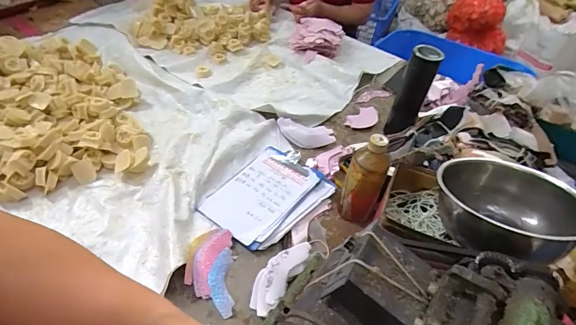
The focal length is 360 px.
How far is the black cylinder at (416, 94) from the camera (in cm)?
81.7
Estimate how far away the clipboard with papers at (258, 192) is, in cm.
70.3
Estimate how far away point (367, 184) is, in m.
0.61
